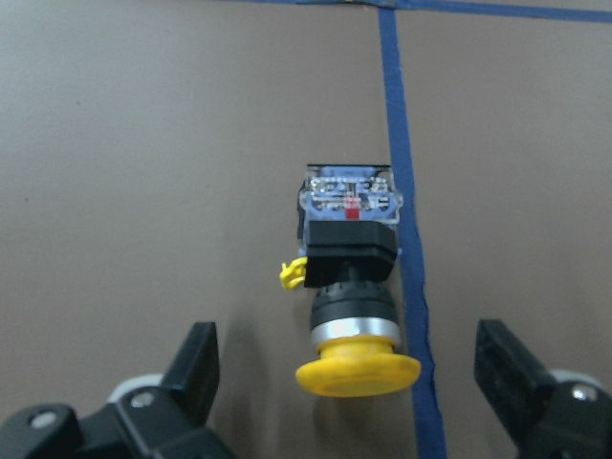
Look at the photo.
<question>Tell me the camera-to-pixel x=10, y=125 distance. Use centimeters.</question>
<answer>19.8</answer>
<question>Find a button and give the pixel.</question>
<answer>x=348, y=276</answer>
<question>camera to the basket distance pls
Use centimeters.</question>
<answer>can't see any basket</answer>
